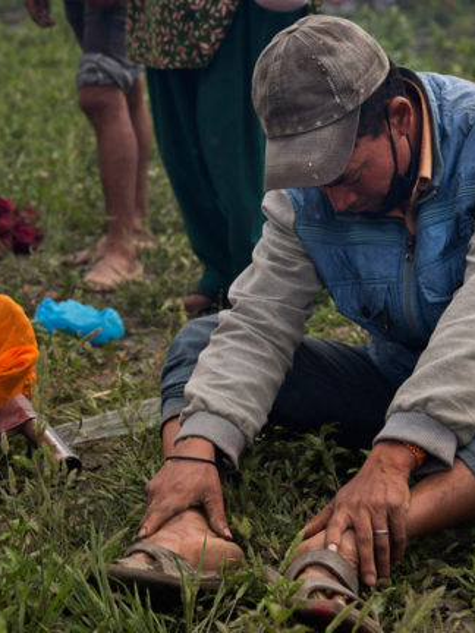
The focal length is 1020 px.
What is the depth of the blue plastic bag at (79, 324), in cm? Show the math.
Opposite edges: (34, 312), (125, 331)
Physical span ~ 31.7 cm
Span in the image = sqrt((125 - 34)**2 + (331 - 312)**2) = 93 px
Depth = focal length * physical span / span in the image = 1020 * 31.7 / 93 = 347.7 cm
